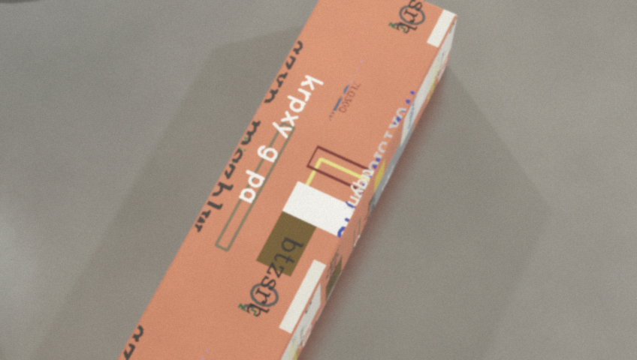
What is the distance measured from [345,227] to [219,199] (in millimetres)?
43

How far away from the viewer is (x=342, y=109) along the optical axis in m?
0.450

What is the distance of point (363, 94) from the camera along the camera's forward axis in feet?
1.484

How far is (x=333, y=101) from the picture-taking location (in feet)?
1.481

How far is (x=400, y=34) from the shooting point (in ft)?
1.513

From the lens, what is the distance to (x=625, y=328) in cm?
46.2

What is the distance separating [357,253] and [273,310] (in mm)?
59

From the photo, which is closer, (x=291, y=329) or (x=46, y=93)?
(x=291, y=329)

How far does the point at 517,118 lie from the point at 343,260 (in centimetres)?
8.9

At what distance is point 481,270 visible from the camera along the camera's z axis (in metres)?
0.470

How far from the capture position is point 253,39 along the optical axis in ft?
1.655

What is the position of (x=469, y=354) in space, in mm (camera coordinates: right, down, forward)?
(53, 61, 458)

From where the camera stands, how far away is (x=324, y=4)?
465mm

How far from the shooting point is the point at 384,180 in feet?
1.545

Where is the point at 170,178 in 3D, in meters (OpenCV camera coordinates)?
(-0.055, 0.000, 0.483)

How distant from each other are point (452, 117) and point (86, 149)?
0.138m

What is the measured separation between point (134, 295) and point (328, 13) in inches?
4.80

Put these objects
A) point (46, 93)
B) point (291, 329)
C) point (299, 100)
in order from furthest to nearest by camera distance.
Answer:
point (46, 93)
point (299, 100)
point (291, 329)

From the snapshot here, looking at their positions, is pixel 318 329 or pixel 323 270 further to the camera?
pixel 318 329

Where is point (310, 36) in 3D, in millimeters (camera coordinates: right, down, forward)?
(-3, -51, 461)

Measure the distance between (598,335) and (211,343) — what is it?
13.9 centimetres

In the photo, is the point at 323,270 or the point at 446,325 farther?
the point at 446,325

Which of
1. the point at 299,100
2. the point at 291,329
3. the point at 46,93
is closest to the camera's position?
the point at 291,329
